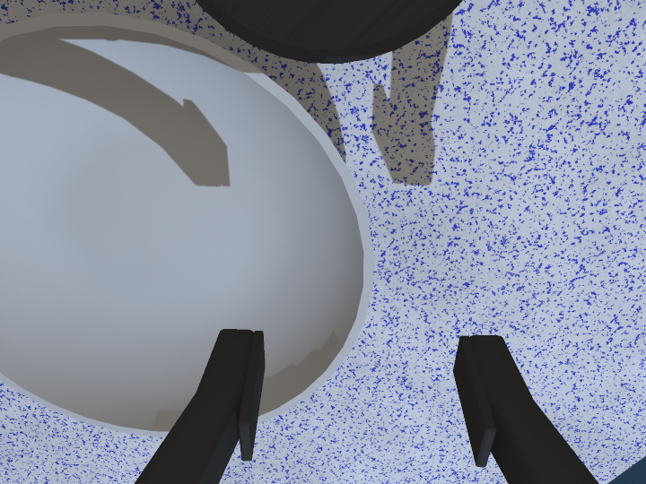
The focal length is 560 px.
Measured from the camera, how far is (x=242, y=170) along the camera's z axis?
18.5 centimetres

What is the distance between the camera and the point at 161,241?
0.199m

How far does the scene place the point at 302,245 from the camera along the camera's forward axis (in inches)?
7.54

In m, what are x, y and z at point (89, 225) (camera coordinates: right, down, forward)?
(-0.083, -0.006, 0.197)

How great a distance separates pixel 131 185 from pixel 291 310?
7.0 centimetres

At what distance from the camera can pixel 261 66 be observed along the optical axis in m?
0.172

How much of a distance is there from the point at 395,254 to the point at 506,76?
70mm

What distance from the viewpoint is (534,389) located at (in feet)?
0.755

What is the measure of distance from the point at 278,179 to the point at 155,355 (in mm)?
89

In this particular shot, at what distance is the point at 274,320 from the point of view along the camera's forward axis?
8.12 inches

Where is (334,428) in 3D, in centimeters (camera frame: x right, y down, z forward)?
(0.5, 8.3, 24.7)

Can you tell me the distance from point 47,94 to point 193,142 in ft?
0.146

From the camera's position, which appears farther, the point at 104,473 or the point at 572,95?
the point at 104,473

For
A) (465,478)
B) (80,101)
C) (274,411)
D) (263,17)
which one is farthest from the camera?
(465,478)

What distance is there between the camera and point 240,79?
150 mm

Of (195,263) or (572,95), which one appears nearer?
(572,95)

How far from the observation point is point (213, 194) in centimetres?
18.9
